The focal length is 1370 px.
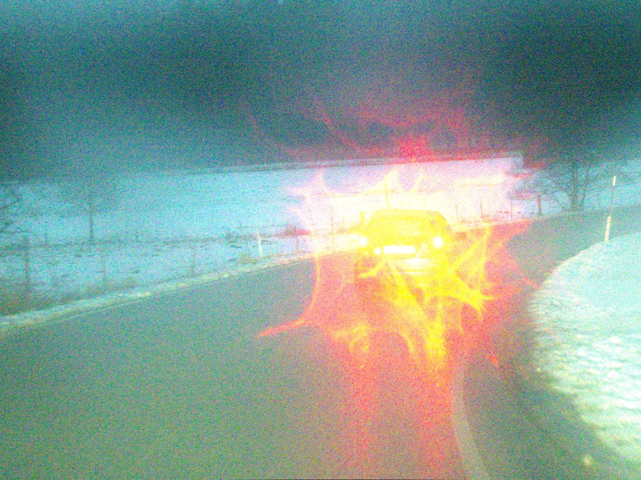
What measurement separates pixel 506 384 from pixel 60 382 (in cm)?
403

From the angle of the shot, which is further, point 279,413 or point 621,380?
point 621,380

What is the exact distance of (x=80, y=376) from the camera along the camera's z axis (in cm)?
1270

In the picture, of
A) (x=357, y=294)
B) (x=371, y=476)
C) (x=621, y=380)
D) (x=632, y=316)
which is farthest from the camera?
(x=357, y=294)

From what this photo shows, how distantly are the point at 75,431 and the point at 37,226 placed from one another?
17.3 m

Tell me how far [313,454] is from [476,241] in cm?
1417

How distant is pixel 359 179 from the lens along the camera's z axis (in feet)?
73.9

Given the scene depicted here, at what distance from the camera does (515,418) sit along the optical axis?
10.7m

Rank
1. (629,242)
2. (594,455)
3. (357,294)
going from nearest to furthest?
(594,455), (357,294), (629,242)

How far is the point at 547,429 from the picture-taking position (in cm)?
1021

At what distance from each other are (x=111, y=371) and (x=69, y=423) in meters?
3.04

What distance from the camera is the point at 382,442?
9122 millimetres

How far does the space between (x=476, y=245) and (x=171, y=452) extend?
14.2 m

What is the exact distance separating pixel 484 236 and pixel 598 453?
13312 millimetres

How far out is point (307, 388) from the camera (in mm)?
11713

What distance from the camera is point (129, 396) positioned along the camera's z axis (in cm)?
1126

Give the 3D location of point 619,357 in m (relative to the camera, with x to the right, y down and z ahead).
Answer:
(3.20, 1.25, 14.68)

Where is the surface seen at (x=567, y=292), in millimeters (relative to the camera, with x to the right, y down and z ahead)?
(4415, 937, 24509)

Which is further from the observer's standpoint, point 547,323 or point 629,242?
point 629,242

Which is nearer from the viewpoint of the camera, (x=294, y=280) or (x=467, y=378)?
(x=467, y=378)

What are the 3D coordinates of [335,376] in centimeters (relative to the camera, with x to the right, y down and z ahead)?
(14, 128, 1289)

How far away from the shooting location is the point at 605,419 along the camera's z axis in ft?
34.2

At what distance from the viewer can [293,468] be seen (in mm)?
8182
